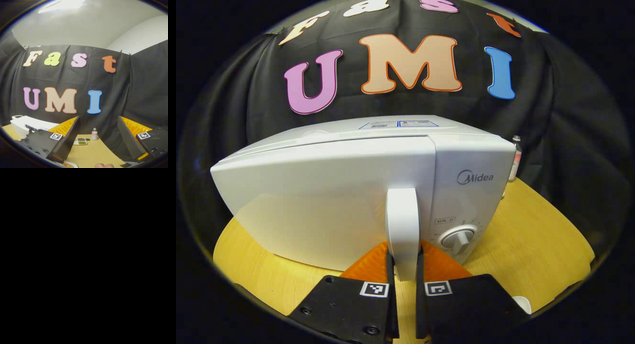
Prompt: How far does the camera sit from the small tray near x=80, y=141? Reply in plain English.
Response: Somewhere near 0.574 metres.

Prompt: the surface at x=116, y=104 further from lens than the surface at x=110, y=31
Response: No.

Prompt: Along the viewing direction, how far away is the surface at x=145, y=112? Reply in plain English.
Response: 0.500 metres.

Prompt: how far away is the surface at x=132, y=54 from the camera in this shot
Reply in plain English.
Response: Looks like 0.980 metres.

